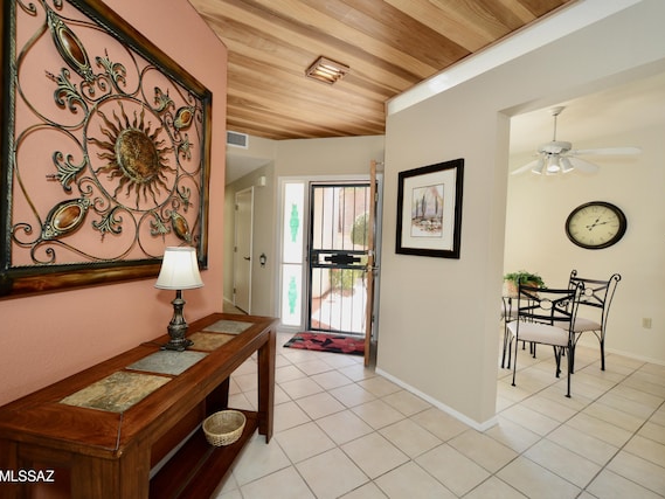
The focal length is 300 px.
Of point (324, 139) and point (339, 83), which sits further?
point (324, 139)

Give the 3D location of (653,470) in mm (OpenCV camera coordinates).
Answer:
(1855, 1277, 1760)

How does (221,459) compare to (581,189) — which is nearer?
(221,459)

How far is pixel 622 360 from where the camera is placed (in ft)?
11.4

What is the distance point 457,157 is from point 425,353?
5.14 ft

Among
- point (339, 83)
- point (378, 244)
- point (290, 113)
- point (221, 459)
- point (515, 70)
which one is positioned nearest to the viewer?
point (221, 459)

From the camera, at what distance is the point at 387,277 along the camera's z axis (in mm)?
2847

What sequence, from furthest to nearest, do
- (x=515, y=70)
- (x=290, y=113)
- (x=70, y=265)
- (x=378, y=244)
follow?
(x=378, y=244) → (x=290, y=113) → (x=515, y=70) → (x=70, y=265)

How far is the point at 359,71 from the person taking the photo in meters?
2.38

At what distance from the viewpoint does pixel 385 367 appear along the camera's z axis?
2.85 meters

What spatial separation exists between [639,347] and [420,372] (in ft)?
9.77

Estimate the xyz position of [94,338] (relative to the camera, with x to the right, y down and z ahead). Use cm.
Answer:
(-95, 35, 116)

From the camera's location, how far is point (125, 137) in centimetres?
122

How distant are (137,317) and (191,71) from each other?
137cm

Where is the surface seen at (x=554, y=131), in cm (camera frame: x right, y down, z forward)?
(254, -135, 346)

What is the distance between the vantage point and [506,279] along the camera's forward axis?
11.7 ft

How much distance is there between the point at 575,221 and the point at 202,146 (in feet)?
15.0

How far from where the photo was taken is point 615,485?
1.64m

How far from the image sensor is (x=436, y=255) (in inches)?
92.6

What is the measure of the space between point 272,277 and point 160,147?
2798mm

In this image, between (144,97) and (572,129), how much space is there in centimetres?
436

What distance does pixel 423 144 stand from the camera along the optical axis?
8.22 ft
